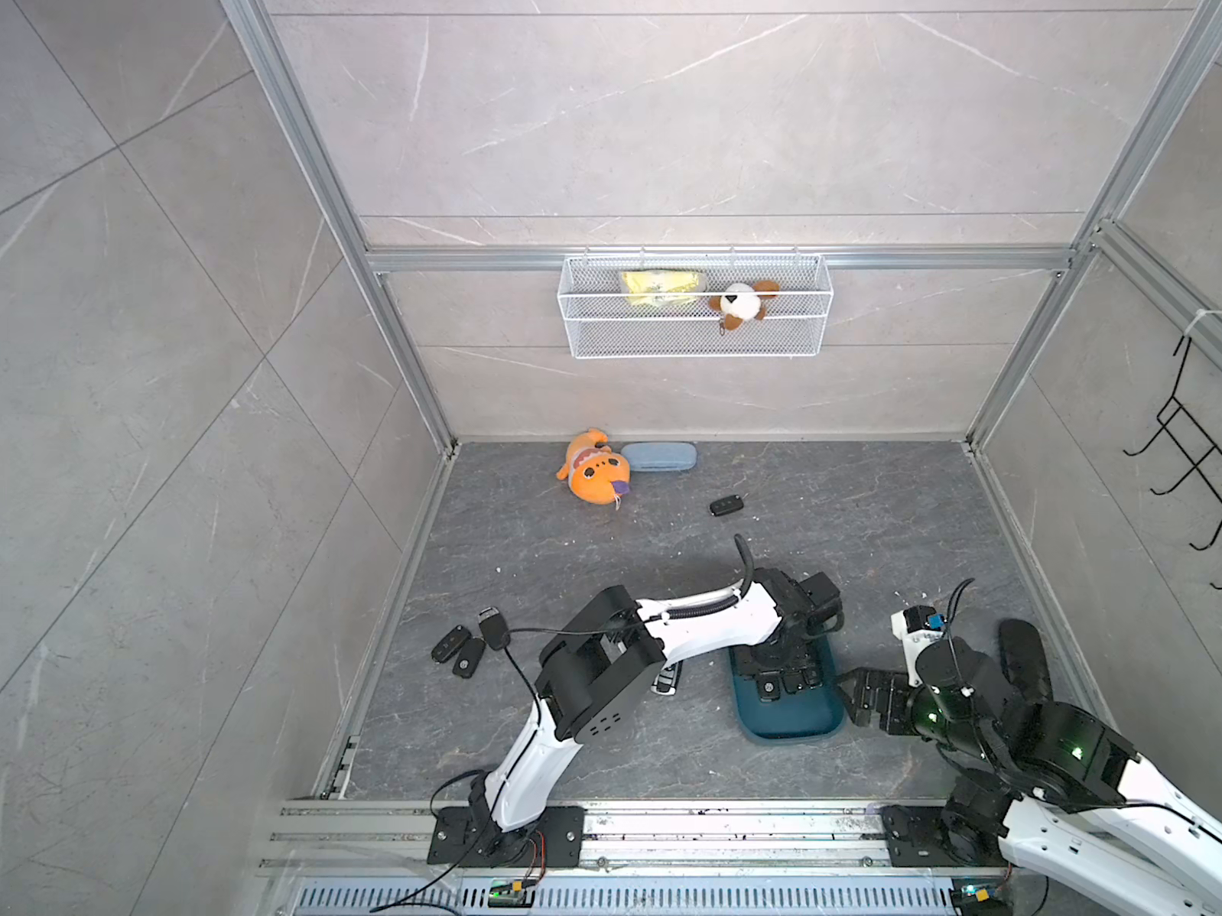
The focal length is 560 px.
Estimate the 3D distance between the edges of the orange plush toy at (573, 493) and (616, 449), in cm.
12.0
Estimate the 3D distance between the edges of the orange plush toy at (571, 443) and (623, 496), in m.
0.17
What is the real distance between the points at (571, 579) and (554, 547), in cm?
7.7
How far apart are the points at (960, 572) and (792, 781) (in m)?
0.49
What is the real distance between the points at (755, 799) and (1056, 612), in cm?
66.2
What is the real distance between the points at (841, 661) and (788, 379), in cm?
56.3
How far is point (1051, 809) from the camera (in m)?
0.49
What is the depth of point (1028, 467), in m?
1.11
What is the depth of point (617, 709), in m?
0.52
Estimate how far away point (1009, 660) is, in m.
0.89
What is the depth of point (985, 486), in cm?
118.3
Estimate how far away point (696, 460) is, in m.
1.18
